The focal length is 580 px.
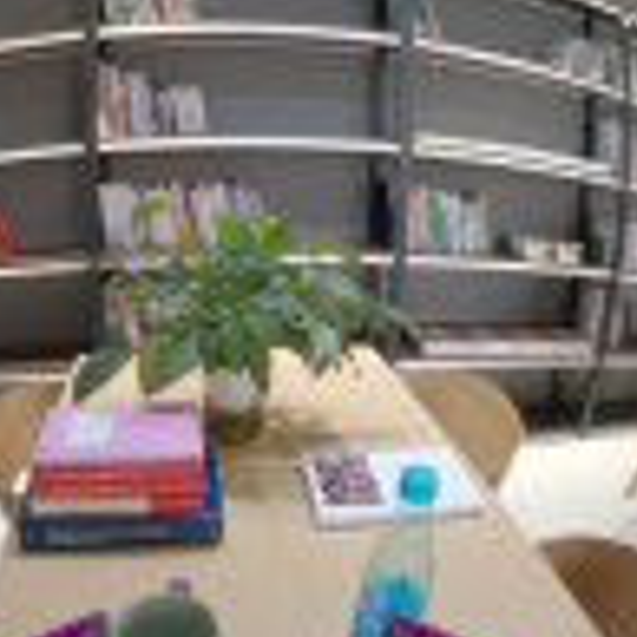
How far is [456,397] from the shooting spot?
4.248ft

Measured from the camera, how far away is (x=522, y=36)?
7.489ft

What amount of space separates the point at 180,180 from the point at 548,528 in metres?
1.933

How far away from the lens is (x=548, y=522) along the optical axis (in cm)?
197.7

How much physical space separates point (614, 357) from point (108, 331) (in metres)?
2.307

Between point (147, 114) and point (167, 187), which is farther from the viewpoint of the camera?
point (167, 187)

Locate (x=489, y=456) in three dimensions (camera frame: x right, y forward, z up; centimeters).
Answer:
(36.7, 115.3, -27.8)

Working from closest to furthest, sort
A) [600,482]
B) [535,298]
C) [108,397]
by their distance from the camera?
[108,397] → [600,482] → [535,298]

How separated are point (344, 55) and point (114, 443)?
6.480ft

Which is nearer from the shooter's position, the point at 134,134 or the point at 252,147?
the point at 134,134

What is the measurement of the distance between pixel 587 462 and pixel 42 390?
2.336 meters

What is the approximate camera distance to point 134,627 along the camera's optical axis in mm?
434

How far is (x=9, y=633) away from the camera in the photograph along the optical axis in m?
0.465

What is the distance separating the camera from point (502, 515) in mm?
750

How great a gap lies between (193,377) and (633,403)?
289.5 centimetres

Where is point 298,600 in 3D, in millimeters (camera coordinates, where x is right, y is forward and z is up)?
(-15, 574, -306)

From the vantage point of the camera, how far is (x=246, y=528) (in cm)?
69.5

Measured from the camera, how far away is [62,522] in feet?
1.967

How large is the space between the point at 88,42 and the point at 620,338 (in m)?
2.735

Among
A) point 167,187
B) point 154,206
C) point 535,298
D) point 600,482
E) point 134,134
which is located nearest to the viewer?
point 154,206

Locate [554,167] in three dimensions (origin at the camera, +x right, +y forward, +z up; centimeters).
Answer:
(100.5, 222.0, 65.6)

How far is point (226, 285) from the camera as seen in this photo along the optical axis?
805 mm

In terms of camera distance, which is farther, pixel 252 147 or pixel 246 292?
pixel 252 147
